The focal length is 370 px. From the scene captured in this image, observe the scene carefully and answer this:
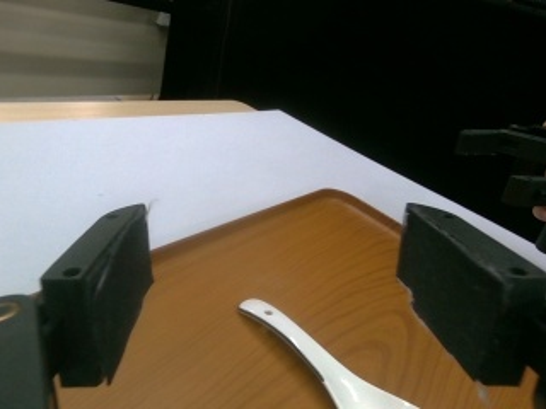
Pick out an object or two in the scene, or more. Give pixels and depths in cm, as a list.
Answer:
- spoon [304,339]: 21.6 cm

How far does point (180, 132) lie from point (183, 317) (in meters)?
0.30

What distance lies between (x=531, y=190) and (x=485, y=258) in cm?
27.7

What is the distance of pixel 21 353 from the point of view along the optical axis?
4.3cm

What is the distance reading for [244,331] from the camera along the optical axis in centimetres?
22.6

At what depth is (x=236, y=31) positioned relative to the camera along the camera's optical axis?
1.49m

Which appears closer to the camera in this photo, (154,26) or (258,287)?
(258,287)

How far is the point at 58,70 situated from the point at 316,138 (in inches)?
48.52

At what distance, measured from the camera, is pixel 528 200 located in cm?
31.0

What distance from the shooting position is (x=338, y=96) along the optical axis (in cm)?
133.3

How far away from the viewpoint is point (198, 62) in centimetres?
144.0

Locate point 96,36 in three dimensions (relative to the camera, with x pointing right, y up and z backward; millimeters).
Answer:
(-704, 672, -1412)

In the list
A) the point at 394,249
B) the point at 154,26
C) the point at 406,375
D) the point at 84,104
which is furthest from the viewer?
the point at 154,26

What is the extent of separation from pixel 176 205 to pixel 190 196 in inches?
0.93

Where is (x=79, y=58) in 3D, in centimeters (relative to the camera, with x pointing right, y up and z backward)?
(-77.0, 58.2, -140.3)

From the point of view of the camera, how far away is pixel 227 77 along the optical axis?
62.14 inches

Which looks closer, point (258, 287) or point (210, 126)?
point (258, 287)

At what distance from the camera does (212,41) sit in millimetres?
1422
